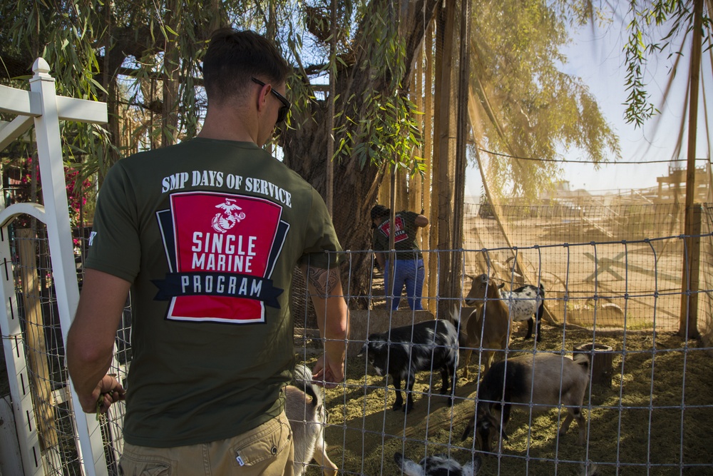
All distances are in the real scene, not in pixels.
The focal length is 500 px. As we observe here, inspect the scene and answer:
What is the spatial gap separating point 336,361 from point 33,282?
6.99 feet

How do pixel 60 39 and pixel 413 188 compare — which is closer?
pixel 60 39

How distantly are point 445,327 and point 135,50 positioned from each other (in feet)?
19.1

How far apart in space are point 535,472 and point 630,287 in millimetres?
4818

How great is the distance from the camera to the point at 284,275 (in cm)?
147

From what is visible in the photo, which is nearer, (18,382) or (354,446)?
(18,382)

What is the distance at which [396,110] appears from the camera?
434 cm

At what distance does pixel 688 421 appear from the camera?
4305 mm

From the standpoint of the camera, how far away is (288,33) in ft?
13.4

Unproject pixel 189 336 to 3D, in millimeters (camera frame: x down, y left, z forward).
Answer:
(261, 443, 1323)

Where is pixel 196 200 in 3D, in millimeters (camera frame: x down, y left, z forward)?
(-98, 417, 1301)

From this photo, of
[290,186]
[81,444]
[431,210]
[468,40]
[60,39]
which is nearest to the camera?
[290,186]

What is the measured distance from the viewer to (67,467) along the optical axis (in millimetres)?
2789

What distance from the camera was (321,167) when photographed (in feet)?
22.0

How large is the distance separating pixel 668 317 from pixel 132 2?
778cm

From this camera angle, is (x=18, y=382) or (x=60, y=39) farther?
(x=60, y=39)

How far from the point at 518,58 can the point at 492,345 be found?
3.77 metres

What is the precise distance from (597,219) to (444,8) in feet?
12.0

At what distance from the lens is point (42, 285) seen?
362 cm

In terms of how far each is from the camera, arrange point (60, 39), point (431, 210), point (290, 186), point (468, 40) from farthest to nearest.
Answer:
point (431, 210)
point (468, 40)
point (60, 39)
point (290, 186)

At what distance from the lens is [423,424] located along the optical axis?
4219 millimetres

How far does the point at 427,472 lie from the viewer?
306 centimetres

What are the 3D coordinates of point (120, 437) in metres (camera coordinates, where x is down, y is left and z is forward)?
(1.06, 1.26, 2.66)
